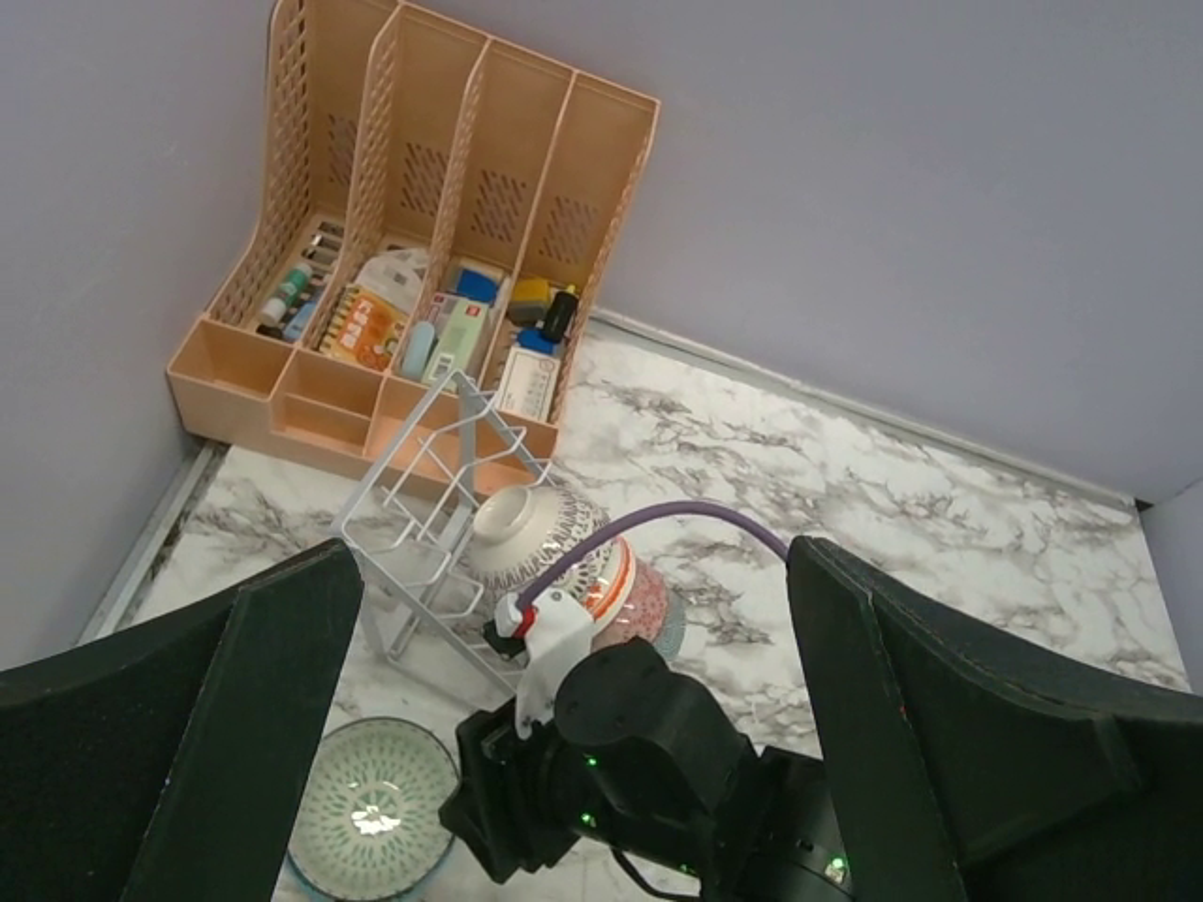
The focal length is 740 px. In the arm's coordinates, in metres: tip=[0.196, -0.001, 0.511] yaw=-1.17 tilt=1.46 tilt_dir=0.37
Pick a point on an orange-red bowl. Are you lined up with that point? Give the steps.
Orange-red bowl: pixel (630, 598)
Spot straight below the gripper: (400, 829)
Gap right in the picture ≈ 0.131 m
Gap up in the picture ≈ 0.140 m
Picture right, in the arm's axes = (cos(yaw), sin(yaw)) = (cos(-1.17), sin(-1.17)) = (0.390, -0.921)
Picture up, in the arm's axes = (-sin(yaw), cos(yaw)) = (0.921, 0.390)
Move = gap right × picture right + gap up × picture up = 0.131 × (0.390, -0.921) + 0.140 × (0.921, 0.390) = (0.180, -0.066) m
New position = tip + move = (0.196, -0.001) + (0.180, -0.066) = (0.376, -0.067) m
Length of the move = √(0.180² + (-0.066)²) = 0.192 m
Lined up (within 0.02 m)? 0.192 ≥ 0.02, so no
